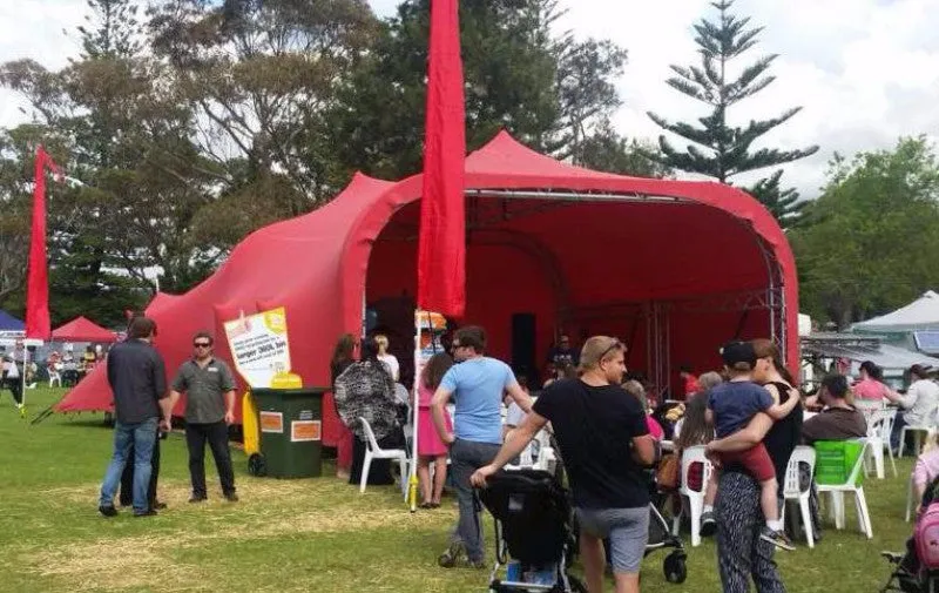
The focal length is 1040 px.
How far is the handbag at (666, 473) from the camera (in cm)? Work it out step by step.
Endpoints: (669, 453), (667, 489)
Physical size ≈ 26.3 cm
Apparent size = √((669 - 667)² + (489 - 453)²) = 36 px
Depth = focal length × physical size / apparent size = 1040 × 26.3 / 36 = 759.8 cm
